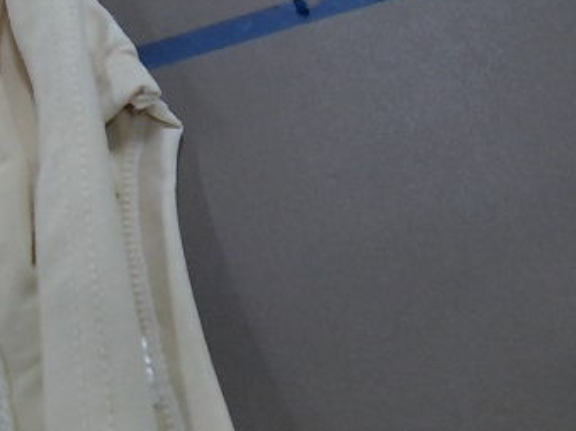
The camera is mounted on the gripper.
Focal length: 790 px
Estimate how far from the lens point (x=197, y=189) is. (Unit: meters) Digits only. 0.228
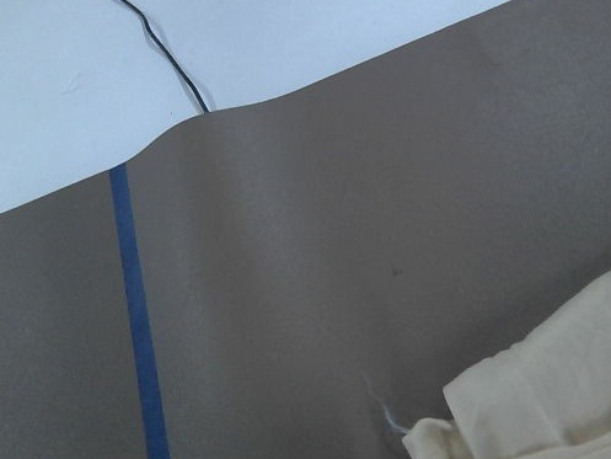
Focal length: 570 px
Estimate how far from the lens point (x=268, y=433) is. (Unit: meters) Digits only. 0.234
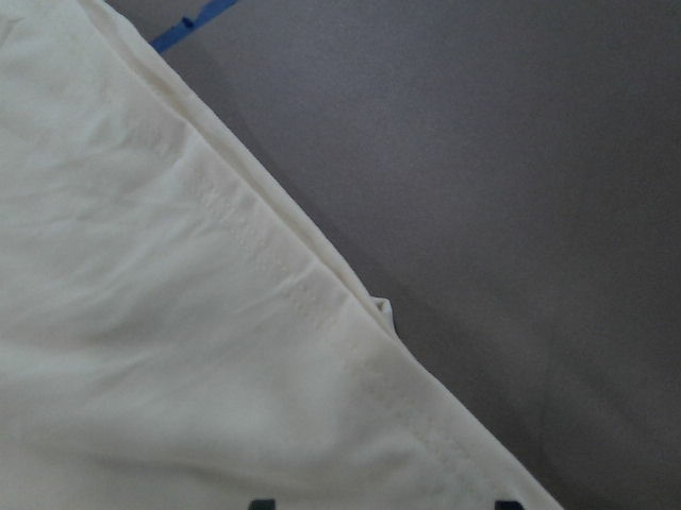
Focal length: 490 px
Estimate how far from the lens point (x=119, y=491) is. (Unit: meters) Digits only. 0.178
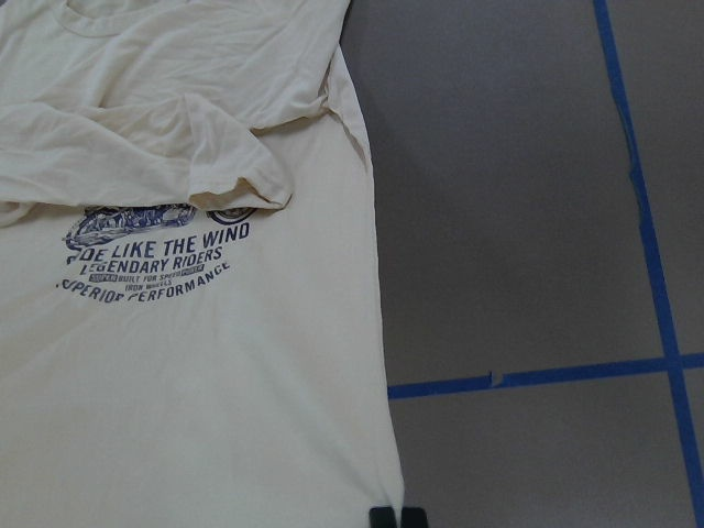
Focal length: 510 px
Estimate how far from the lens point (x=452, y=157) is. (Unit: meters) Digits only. 0.410
